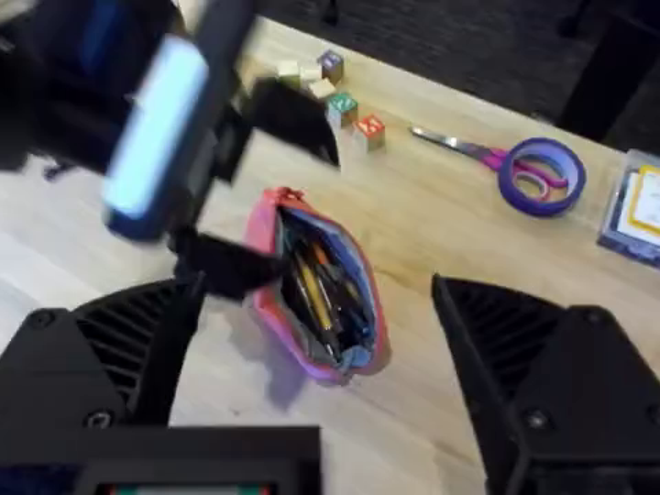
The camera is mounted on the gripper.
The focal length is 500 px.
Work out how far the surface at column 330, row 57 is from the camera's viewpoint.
71.5 cm
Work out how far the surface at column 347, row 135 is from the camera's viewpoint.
68.7 cm
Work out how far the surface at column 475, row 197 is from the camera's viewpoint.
63.7 cm
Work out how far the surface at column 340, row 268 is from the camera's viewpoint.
54.4 cm
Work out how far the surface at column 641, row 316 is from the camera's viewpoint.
56.1 cm
